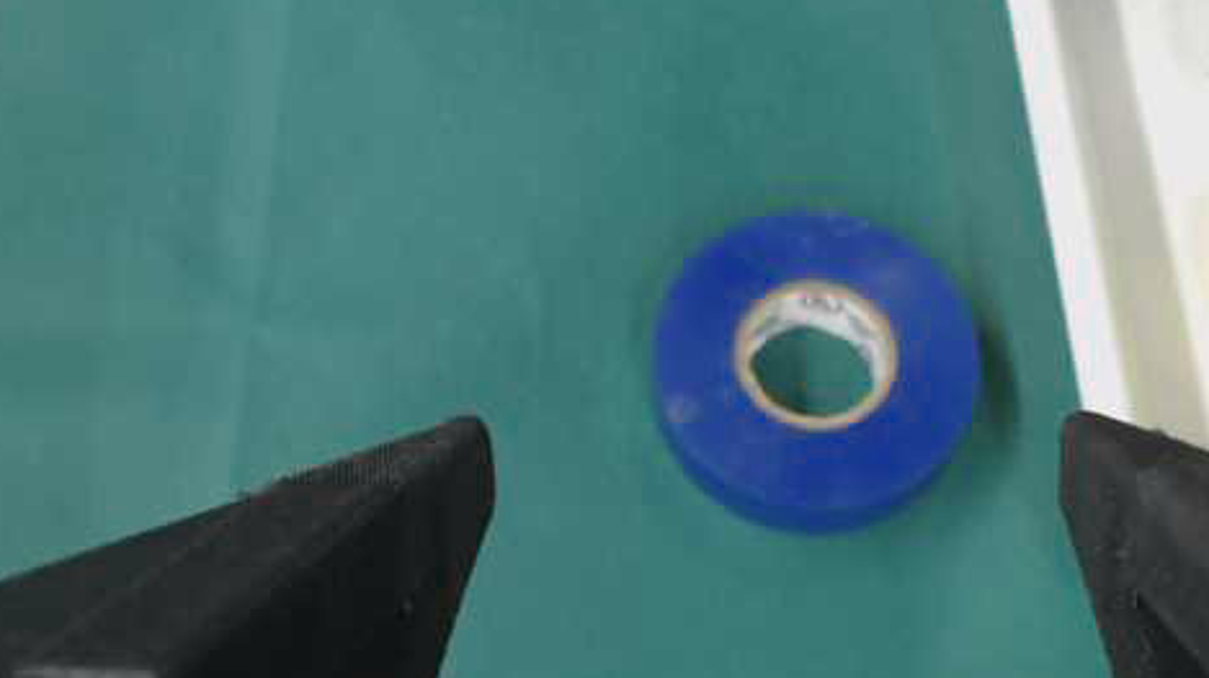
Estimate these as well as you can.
| width across the blue roll located at (826, 271) | 7.2cm |
| depth of the blue roll located at (826, 271) | 38.6cm |
